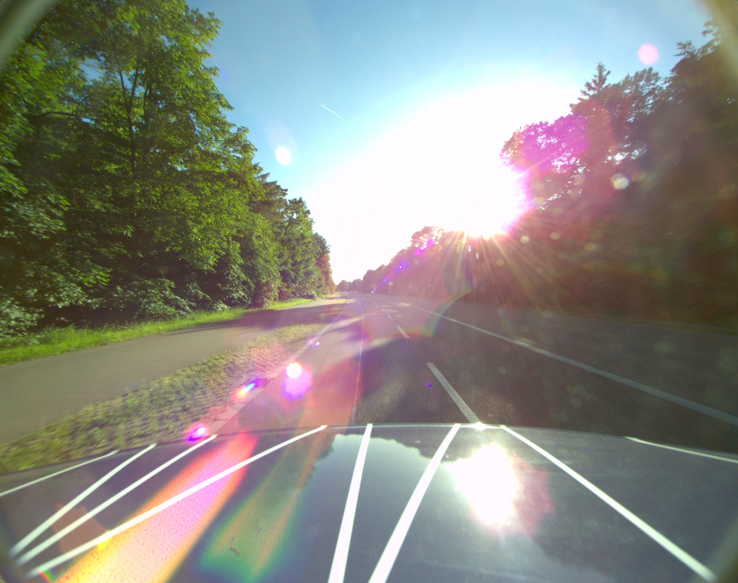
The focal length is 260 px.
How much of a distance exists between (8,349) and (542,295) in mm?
29397

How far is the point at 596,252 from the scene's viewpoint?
16073 millimetres

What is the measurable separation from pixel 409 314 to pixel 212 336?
11.6m

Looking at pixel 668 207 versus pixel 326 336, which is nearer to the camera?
pixel 326 336

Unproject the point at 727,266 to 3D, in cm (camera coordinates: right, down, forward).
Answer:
(1445, -115, 1048)

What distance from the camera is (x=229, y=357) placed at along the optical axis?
22.0 ft

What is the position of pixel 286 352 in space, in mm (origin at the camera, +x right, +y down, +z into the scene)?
(-2396, 1643, 7355)

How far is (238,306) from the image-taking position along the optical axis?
21.4m

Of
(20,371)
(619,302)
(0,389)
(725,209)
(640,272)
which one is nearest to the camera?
(0,389)

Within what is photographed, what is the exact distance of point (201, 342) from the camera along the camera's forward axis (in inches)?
346

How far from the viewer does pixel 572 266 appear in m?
17.7

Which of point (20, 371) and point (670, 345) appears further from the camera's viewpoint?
point (670, 345)

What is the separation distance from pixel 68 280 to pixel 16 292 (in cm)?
116

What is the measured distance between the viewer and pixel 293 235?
42652 millimetres

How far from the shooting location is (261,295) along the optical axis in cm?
2132

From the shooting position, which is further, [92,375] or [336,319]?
[336,319]

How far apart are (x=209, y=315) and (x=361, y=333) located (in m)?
10.2

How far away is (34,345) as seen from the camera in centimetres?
702

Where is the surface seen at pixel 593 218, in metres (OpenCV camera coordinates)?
(14.84, -5.03, 17.27)

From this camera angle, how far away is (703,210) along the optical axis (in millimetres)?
11837

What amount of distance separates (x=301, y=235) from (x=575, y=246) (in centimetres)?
3451

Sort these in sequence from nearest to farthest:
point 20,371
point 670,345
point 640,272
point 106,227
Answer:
point 20,371 → point 670,345 → point 106,227 → point 640,272

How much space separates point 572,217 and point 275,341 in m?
20.9
